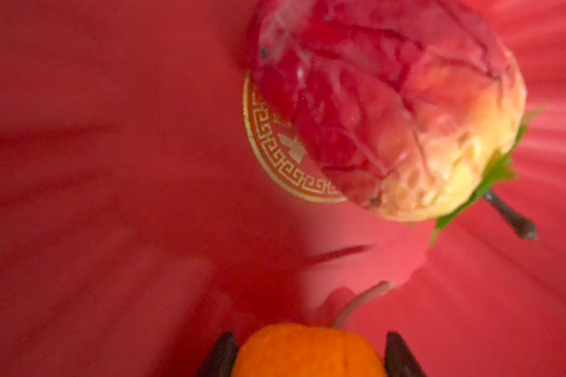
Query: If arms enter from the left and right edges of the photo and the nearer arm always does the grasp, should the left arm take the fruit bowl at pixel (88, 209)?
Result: yes
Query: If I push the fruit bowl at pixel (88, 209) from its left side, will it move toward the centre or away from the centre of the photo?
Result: toward the centre
